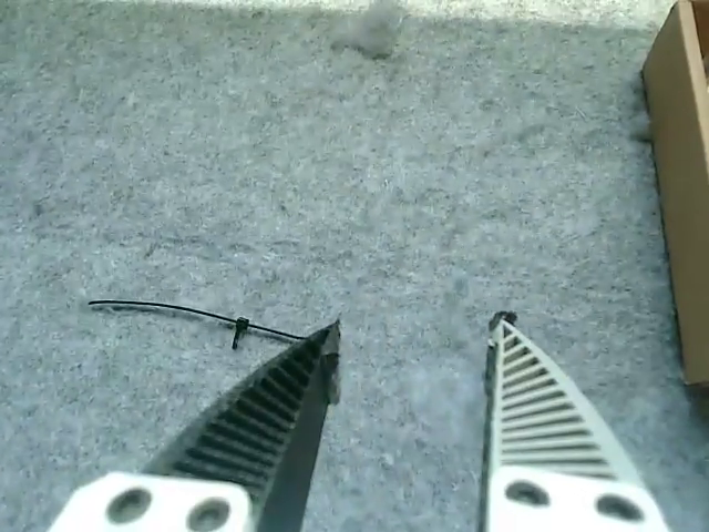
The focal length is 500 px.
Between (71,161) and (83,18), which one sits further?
(83,18)

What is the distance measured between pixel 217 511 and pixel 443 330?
14.9cm

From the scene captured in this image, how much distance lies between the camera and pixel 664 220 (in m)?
0.21

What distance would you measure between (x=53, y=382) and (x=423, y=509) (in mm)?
171

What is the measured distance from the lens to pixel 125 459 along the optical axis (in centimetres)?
21.3

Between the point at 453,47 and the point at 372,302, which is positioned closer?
the point at 372,302

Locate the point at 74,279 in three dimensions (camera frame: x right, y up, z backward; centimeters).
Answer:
(-13.4, -0.7, -24.2)

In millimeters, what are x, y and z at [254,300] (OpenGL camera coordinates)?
(-45, -16, -227)

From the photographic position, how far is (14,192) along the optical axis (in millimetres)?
262

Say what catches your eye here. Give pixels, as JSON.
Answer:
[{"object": "black cable tie", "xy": [240, 325]}]

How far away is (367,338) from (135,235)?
12.5 centimetres

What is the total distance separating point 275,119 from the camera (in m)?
0.26

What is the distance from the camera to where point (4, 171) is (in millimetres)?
267

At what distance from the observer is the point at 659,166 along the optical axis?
8.60 inches

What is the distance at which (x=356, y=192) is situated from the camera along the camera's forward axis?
237 mm

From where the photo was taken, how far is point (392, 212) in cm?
23.2

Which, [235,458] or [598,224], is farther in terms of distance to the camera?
[598,224]

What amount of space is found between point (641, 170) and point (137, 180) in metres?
0.24
